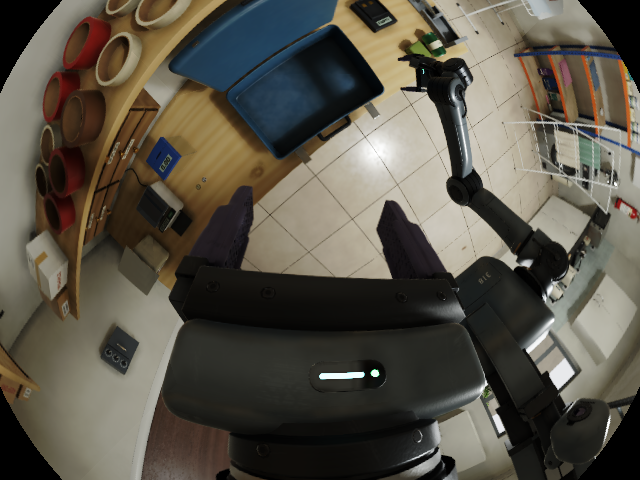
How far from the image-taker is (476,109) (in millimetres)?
1350

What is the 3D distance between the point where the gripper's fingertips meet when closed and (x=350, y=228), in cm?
174.0

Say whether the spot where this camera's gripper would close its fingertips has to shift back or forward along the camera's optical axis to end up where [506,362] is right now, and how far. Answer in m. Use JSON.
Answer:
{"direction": "forward", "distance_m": 0.081}

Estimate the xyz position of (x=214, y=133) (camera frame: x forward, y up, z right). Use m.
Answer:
(0.695, 0.422, -0.418)

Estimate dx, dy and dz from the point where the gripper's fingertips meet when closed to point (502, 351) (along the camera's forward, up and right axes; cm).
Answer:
(10.1, -23.2, 34.3)

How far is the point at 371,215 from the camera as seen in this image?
5.982ft

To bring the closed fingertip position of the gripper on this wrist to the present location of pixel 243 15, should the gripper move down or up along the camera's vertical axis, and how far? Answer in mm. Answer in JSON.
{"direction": "up", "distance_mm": 421}

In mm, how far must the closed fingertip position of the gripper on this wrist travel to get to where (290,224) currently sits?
1670

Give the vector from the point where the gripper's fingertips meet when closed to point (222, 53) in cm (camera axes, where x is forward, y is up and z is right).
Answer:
(16.8, 41.1, -22.6)

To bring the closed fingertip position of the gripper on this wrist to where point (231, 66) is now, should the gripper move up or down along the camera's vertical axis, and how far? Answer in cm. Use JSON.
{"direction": "up", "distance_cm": 45.0}

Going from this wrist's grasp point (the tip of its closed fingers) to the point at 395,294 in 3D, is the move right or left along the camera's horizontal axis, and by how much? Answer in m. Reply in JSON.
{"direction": "right", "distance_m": 0.026}

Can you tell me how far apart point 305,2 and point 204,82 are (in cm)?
33.0

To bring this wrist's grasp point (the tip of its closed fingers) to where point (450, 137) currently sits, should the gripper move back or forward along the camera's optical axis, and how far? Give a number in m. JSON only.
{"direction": "forward", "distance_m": 0.274}

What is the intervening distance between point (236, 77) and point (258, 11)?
0.946 ft

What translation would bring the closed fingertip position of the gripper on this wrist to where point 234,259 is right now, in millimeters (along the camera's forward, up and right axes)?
(-42, -34, -46)

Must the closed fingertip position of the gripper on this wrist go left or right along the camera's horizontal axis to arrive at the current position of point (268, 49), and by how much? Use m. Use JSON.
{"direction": "left", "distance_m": 0.151}

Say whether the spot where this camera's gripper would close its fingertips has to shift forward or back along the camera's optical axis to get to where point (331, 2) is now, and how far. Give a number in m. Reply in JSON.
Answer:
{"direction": "forward", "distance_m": 0.158}

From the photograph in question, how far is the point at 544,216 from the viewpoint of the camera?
1.786 m

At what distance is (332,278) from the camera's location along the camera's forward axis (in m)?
0.069

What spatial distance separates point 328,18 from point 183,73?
18.68 inches
